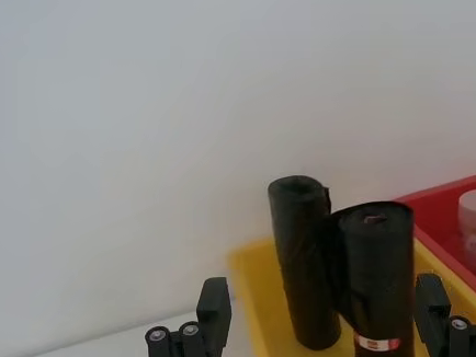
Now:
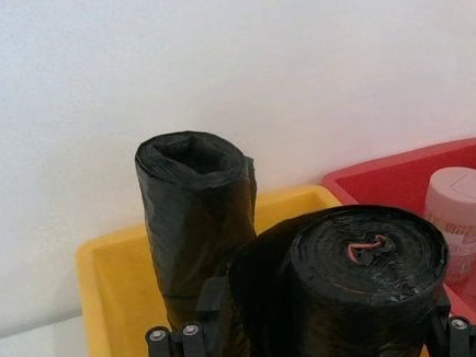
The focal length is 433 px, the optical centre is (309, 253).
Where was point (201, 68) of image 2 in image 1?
[300, 139]
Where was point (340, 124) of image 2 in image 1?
[394, 165]
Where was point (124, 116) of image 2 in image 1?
[257, 171]
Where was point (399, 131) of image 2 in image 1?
[441, 167]
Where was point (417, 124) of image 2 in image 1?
[455, 160]
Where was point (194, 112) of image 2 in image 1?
[297, 165]
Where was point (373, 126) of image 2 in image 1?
[419, 165]
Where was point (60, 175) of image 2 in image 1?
[222, 207]
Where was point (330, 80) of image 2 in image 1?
[384, 137]
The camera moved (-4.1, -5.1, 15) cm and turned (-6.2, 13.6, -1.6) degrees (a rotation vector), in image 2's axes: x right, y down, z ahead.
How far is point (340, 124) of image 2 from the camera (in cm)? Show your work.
Same point in image 1: (394, 165)
Lens distortion: small
Without the rotation = (394, 165) rotated by (6.2, -13.6, 1.6) degrees = (294, 118)
Disparity in x = 294 - 340 = -46 px
Pixels from centre = 294 - 309 = -15 px
Depth = (focal length * move right - pixels from centre * move ahead) / disparity = (433 * (-4.1) - (-15) * 15) / (-46) = (-1775.3 - (-225)) / (-46) = -1550.3 / (-46) = 33.7 cm
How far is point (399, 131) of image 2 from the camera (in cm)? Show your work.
Same point in image 1: (441, 167)
Lens distortion: small
Without the rotation = (441, 167) rotated by (6.2, -13.6, 1.6) degrees = (339, 124)
Disparity in x = 339 - 399 = -60 px
Pixels from centre = 339 - 309 = 30 px
Depth = (focal length * move right - pixels from centre * move ahead) / disparity = (433 * (-4.1) - 30 * 15) / (-60) = (-1775.3 - 450) / (-60) = -2225.3 / (-60) = 37.1 cm
